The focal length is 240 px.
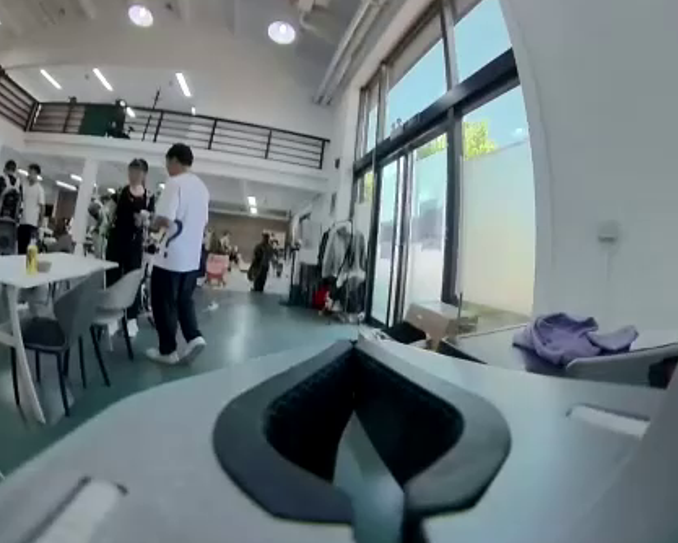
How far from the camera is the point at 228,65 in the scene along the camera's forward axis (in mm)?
3769

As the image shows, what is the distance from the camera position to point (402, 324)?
179.7 cm

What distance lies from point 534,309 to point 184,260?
2273 mm

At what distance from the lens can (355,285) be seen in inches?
139.16

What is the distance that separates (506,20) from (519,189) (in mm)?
1212

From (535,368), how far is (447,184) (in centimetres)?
192.9

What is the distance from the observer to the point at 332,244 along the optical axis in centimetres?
347.1

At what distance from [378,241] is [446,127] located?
174.5cm

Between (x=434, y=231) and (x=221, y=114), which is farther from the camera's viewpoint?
(x=221, y=114)

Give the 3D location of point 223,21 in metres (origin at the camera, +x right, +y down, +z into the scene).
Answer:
(-2.407, -4.803, 3.080)

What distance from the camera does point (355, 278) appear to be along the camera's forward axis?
11.592ft

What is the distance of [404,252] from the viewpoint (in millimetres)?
2721

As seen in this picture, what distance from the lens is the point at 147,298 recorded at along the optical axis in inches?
97.84

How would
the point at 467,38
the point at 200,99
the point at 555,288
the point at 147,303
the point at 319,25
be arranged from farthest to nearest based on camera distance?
the point at 200,99 > the point at 319,25 > the point at 147,303 > the point at 467,38 > the point at 555,288

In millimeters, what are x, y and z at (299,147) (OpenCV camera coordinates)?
(-841, -2572, 4659)

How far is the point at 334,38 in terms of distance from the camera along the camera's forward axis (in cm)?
320.4

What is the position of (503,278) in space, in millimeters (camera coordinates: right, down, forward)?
(1165, 89, 1572)

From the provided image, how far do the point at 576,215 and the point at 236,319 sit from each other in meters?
3.530

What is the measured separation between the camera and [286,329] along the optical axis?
10.166ft

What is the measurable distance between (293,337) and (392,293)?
125.1cm

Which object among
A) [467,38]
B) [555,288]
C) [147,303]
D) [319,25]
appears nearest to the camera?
[555,288]

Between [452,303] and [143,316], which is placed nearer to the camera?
[452,303]

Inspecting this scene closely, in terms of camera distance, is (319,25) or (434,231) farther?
(319,25)
